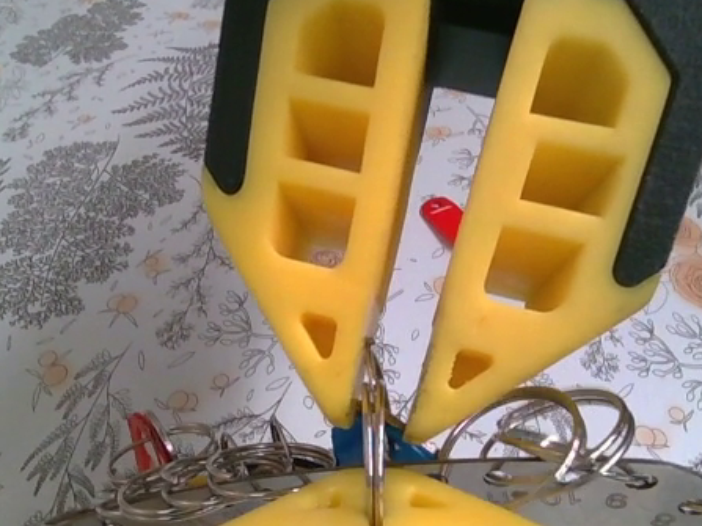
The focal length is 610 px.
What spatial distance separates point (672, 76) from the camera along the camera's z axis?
74mm

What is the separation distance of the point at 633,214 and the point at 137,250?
0.302 meters

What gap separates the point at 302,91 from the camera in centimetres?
8.0

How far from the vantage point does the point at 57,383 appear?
27.7cm

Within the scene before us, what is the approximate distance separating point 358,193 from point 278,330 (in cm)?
2.2

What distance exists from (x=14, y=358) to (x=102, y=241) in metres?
0.082

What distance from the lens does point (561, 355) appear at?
0.260 ft

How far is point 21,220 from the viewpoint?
35.5 centimetres

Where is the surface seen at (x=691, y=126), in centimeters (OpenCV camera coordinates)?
(4.1, -1.7, 7.3)

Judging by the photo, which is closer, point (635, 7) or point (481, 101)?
point (635, 7)

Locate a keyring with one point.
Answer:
[374,398]

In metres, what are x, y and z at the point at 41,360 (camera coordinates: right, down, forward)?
(-0.144, 0.046, 0.286)

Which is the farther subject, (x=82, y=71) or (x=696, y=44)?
(x=82, y=71)

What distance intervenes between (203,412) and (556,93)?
224 millimetres

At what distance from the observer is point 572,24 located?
0.074m

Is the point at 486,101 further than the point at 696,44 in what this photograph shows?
Yes

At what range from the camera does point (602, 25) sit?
0.243 ft

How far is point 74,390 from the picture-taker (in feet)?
0.902
